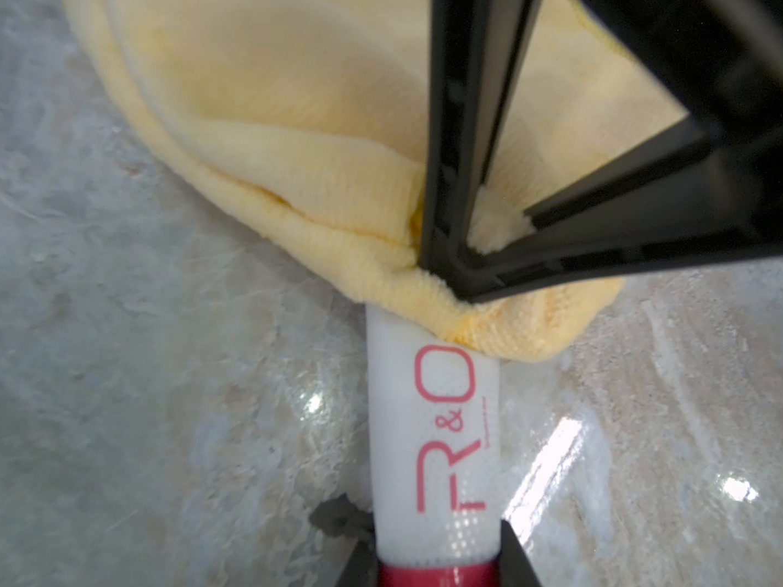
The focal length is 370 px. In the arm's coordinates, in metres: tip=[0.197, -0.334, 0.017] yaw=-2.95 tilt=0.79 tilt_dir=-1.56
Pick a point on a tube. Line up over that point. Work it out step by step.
Tube: pixel (433, 435)
Spot straight below the gripper: (440, 531)
Error right in the image ≈ -0.006 m
Error up in the image ≈ 0.022 m
Image right, in the arm's axes = (cos(yaw), sin(yaw)) = (cos(-2.95), sin(-2.95)) = (-0.982, -0.190)
Image up, in the arm's axes = (-sin(yaw), cos(yaw)) = (0.190, -0.982)
Move = error right * image right + error up * image up = -0.006 * (-0.982, -0.190) + 0.022 * (0.190, -0.982) = (0.010, -0.020) m
New position = tip + move = (0.197, -0.334) + (0.010, -0.020) = (0.207, -0.354) m
Length of the move = sqrt(0.010^2 + (-0.020)^2) = 0.022 m
Lined up already (within 0.02 m)? 0.022 >= 0.02, so no
